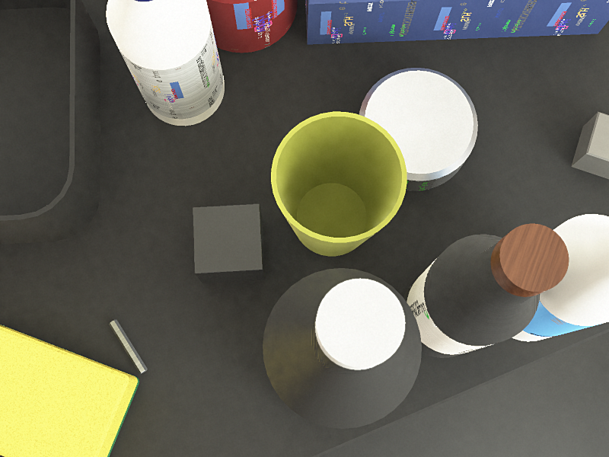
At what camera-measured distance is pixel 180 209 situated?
1.929 ft

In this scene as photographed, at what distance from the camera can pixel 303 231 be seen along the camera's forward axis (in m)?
0.47

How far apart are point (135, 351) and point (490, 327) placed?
0.26 metres

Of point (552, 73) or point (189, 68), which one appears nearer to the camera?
point (189, 68)

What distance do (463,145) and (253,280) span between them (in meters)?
0.18

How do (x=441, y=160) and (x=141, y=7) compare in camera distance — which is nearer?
(x=141, y=7)

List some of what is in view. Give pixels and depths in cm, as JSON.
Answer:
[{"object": "bottle", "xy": [349, 340], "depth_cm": 26.9}]

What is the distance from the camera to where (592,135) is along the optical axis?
22.36 inches

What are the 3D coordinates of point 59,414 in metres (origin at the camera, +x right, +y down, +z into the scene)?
(-0.158, 0.120, 0.518)

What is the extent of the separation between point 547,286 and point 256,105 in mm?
319

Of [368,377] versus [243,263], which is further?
[243,263]

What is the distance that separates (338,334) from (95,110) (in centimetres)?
37.9

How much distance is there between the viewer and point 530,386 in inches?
55.94

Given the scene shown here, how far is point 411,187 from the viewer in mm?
580

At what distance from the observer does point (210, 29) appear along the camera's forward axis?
0.51 m

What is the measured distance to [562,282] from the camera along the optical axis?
427 mm

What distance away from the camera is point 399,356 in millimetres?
350

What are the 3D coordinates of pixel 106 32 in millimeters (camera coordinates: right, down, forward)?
(-153, -151, 618)
